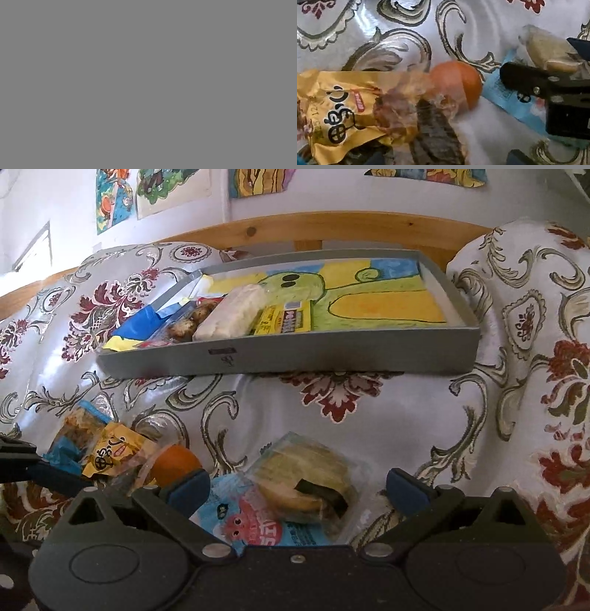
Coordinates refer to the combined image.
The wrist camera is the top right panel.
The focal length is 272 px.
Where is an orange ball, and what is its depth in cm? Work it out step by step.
Pixel: (457, 80)
Opposite edges: (437, 65), (478, 101)
Size in pixels = √((478 − 437)² + (101 − 65)²) = 55 px
Actual size ≈ 3.6 cm
Distance = focal length × actual size / size in pixels = 272 × 3.6 / 55 = 17.8 cm
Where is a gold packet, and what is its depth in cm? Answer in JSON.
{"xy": [341, 113], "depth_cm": 14.8}
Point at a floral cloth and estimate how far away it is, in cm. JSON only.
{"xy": [388, 25], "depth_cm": 17.4}
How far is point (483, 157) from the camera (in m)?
0.163
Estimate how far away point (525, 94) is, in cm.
19.1
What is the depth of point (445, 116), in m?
0.157
